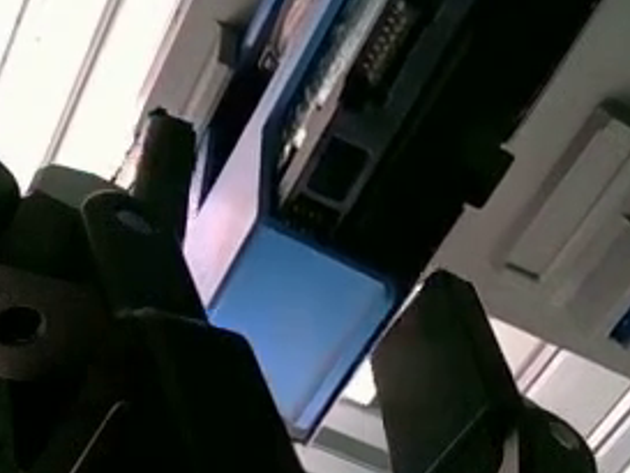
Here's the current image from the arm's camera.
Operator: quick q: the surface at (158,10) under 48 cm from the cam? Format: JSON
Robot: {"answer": true}
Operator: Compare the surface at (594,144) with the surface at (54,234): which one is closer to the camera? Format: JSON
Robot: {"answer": "surface at (54,234)"}
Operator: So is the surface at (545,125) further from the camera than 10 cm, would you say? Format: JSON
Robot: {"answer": true}
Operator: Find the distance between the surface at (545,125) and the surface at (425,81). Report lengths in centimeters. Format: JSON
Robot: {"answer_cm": 17}
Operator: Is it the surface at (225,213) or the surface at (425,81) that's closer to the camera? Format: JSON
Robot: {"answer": "surface at (425,81)"}
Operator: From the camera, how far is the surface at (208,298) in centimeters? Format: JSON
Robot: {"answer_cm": 13}
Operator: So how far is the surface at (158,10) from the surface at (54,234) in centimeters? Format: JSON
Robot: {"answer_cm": 16}
